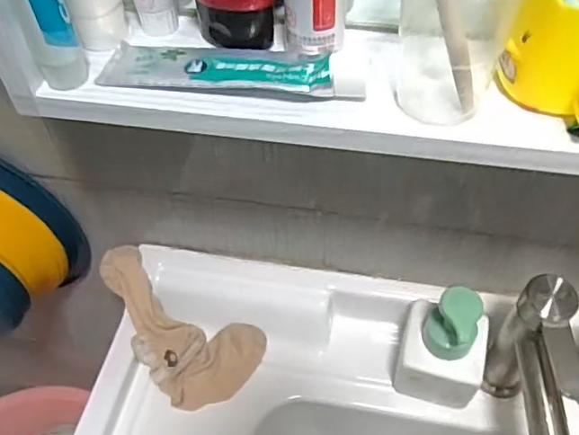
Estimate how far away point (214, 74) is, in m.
0.348
